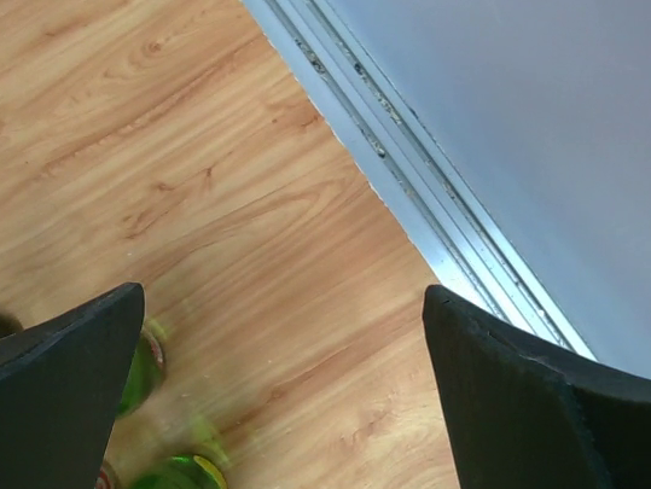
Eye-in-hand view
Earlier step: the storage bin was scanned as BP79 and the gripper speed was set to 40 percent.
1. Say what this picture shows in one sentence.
A gripper's two dark fingers are held over a wood-look floor, with green glass-like objects at the lower left and a grooved metal track at the upper right.
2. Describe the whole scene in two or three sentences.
The camera looks down at a light brown wood-grain floor, with the gripper's dark fingers at the lower left and lower right. Shiny green objects that look like glass bottles are partly visible at the lower left. A silvery track with dirty grooves runs diagonally along the right side, next to a plain grayish-blue surface.
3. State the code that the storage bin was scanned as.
The storage bin was scanned as BP79.
4. Pick the nearer of the spot at pixel column 455, row 368 and the spot at pixel column 41, row 192.
The spot at pixel column 455, row 368.
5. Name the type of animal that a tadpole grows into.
A frog or toad.
6. The spot at pixel column 490, row 366 nearer to the lens than the metal rail located at column 426, row 191? (Y/N)
Y.
